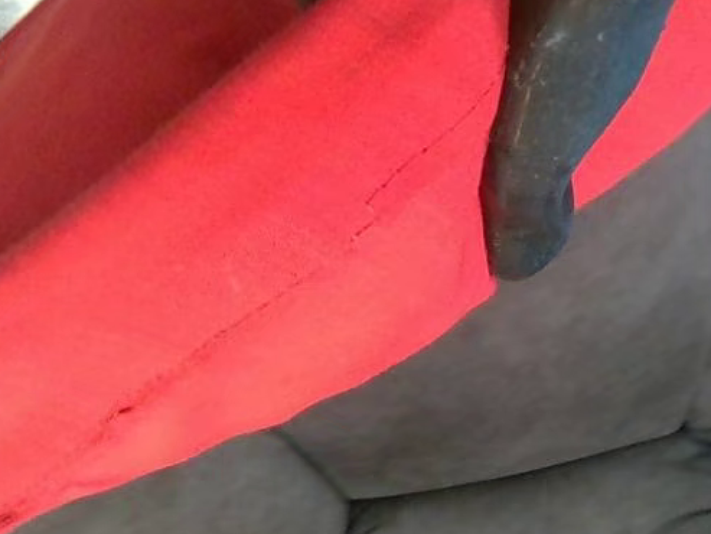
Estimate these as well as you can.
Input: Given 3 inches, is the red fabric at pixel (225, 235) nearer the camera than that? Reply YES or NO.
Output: YES
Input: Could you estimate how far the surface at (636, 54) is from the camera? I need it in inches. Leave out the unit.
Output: 2
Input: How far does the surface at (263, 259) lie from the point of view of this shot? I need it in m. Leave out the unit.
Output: 0.06
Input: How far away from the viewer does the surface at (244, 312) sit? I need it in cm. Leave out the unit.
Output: 7
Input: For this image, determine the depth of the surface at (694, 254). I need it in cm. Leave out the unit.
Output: 50
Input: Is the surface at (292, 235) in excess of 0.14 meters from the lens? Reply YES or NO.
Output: NO
